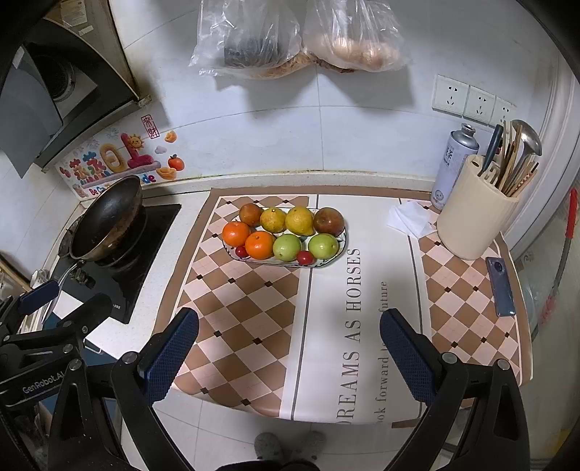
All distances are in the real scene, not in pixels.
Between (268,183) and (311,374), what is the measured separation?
50.2 centimetres

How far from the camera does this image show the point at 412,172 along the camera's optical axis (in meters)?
0.52

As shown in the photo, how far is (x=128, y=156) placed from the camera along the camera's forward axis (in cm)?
57.9

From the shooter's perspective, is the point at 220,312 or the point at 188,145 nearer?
the point at 220,312

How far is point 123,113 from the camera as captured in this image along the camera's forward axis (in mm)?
361

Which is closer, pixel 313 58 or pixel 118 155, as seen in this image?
pixel 313 58

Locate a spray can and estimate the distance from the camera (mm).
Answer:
(453, 163), 387 mm

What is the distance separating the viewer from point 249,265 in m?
0.49

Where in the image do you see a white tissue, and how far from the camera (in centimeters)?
[407,217], 48.3 centimeters

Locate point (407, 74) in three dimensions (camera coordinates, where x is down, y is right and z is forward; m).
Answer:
(-0.359, 0.249, 0.312)

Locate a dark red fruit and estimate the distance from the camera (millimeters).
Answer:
(328, 221), 444 millimeters

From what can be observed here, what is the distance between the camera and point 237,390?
0.33 metres

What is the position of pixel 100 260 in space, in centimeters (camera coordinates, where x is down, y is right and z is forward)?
(4.0, -52.3, 46.2)

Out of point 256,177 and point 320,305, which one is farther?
point 256,177

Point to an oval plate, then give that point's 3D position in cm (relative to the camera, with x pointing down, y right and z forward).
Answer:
(341, 250), at (0.9, 10.6, 44.3)

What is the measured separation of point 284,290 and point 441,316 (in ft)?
1.07

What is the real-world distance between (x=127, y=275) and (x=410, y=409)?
2.417 feet

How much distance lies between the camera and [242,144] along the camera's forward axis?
538 mm

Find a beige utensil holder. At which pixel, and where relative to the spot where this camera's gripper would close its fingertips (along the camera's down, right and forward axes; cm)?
(473, 214), offset (-10.0, 36.7, 19.9)

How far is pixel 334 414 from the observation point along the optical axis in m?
0.29

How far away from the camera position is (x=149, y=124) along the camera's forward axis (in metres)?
0.48

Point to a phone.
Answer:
[501, 286]

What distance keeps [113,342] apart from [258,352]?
0.39m
